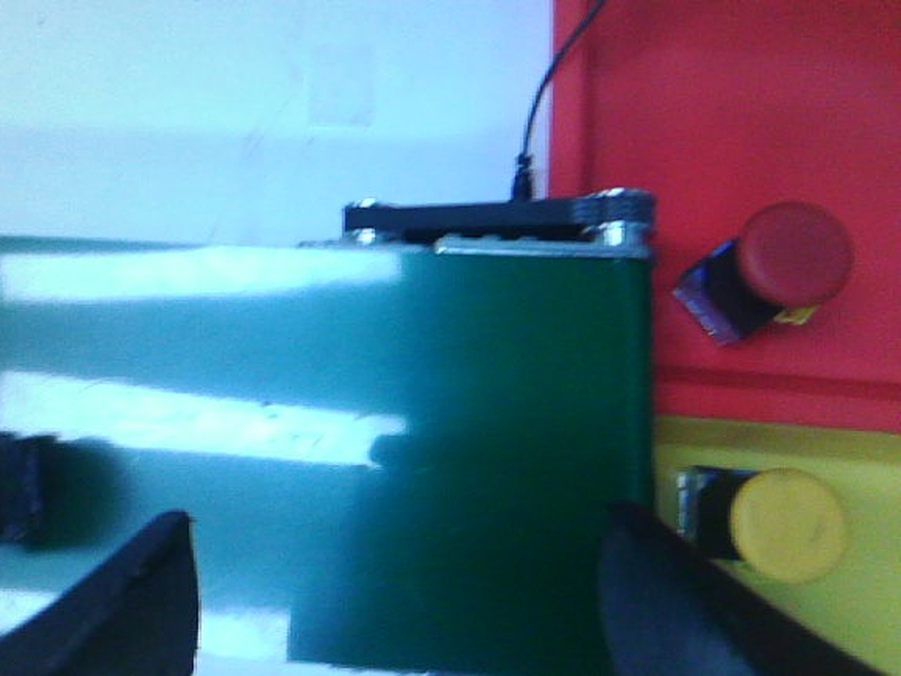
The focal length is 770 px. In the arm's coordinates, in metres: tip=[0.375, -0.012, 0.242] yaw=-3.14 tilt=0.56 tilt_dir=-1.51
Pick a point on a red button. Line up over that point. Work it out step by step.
Red button: at (795, 249)
Going straight down, the gripper lands at: (431, 537)
Error right in the picture ~ 0.128 m
Error up in the picture ~ 0.095 m
Picture right, in the arm's axes = (cos(yaw), sin(yaw)) = (cos(-3.14), sin(-3.14)) = (-1.000, -0.002)
Picture up, in the arm's axes = (-sin(yaw), cos(yaw)) = (0.002, -1.000)
Move = error right * picture right + error up * picture up = 0.128 * (-1.000, -0.002) + 0.095 * (0.002, -1.000) = (-0.128, -0.095) m
New position = tip + move = (0.375, -0.012) + (-0.128, -0.095) = (0.247, -0.107) m
Distance to move = sqrt((-0.128)**2 + (-0.095)**2) = 0.159 m
Lined up before the move (within 0.02 m)? 0.159 >= 0.02, so no
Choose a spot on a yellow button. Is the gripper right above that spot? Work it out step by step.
Yellow button: at (787, 519)
Going straight down, the gripper lands at: (431, 537)
Error right in the picture ~ 0.117 m
Error up in the picture ~ 0.004 m
Picture right, in the arm's axes = (cos(yaw), sin(yaw)) = (cos(-3.14), sin(-3.14)) = (-1.000, -0.002)
Picture up, in the arm's axes = (-sin(yaw), cos(yaw)) = (0.002, -1.000)
Move = error right * picture right + error up * picture up = 0.117 * (-1.000, -0.002) + 0.004 * (0.002, -1.000) = (-0.117, -0.004) m
New position = tip + move = (0.375, -0.012) + (-0.117, -0.004) = (0.258, -0.016) m
Distance to move = sqrt((-0.117)**2 + (-0.004)**2) = 0.117 m
Lined up (within 0.02 m)? 0.117 >= 0.02, so no
